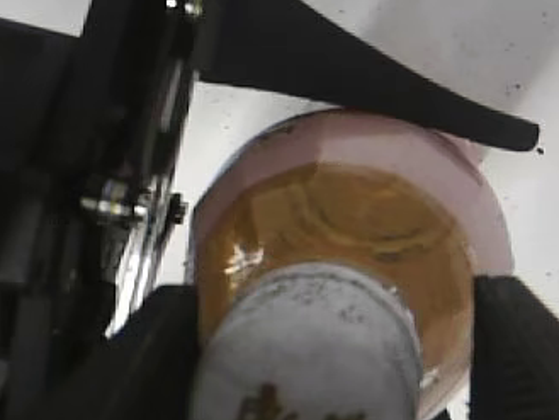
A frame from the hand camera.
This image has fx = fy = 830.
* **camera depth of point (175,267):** 34 cm
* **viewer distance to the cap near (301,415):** 10 cm
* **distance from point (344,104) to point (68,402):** 8 cm
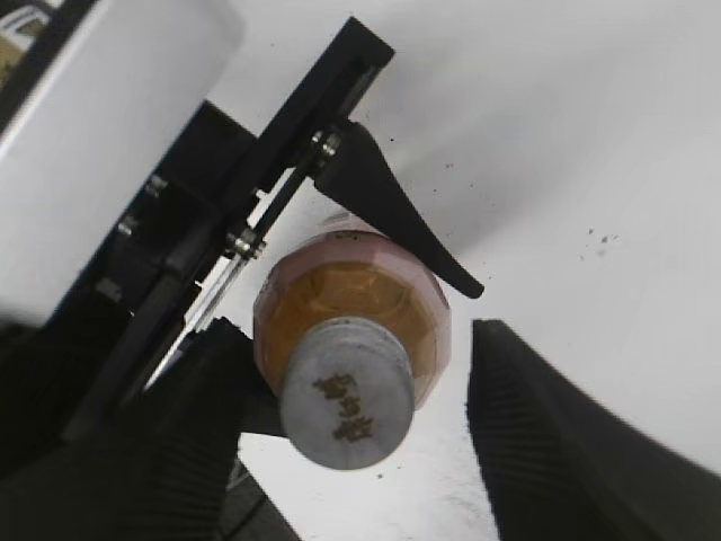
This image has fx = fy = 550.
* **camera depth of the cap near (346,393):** 11 cm
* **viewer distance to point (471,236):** 33 cm
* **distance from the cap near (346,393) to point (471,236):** 22 cm
